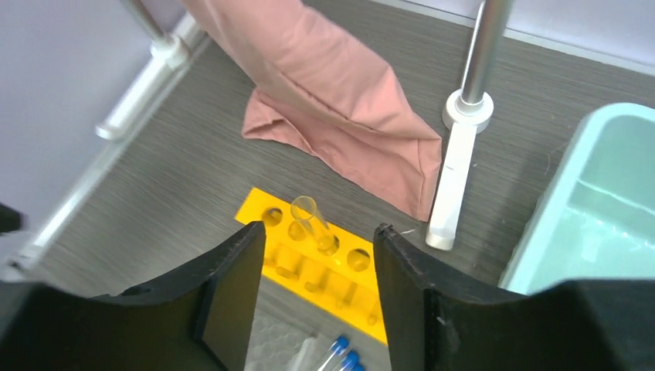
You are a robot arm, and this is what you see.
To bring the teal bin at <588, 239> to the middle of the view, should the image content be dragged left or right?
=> Left
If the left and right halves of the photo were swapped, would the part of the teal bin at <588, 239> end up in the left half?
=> Yes
